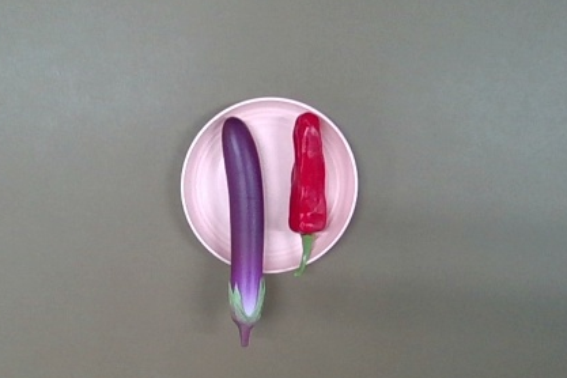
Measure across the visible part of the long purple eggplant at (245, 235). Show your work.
Real size ≈ 26.9 cm
Edges: (240, 119), (250, 341)
Size in the image = √((250 − 240)² + (341 − 119)²) = 222 px
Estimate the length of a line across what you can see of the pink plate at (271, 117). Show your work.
Real size ≈ 19.8 cm
Edges: (269, 98), (269, 272)
Size in the image = 272 − 98 = 174 px
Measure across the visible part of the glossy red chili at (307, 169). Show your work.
Real size ≈ 16.4 cm
Edges: (307, 113), (307, 260)
Size in the image = 260 − 113 = 147 px
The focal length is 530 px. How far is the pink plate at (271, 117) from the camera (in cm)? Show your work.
Depth = focal length × real size / size in the image = 530 × 19.8 / 174 = 60.3 cm
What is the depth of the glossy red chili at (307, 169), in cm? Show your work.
Depth = focal length × real size / size in the image = 530 × 16.4 / 147 = 59.1 cm
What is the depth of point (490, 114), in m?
0.593
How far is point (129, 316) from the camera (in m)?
0.654
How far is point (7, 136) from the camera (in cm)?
62.3
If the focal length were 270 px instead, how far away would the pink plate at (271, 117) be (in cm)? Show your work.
Depth = focal length × real size / size in the image = 270 × 19.8 / 174 = 30.7 cm
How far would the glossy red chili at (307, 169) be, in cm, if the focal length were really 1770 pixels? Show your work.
Depth = focal length × real size / size in the image = 1770 × 16.4 / 147 = 197.5 cm
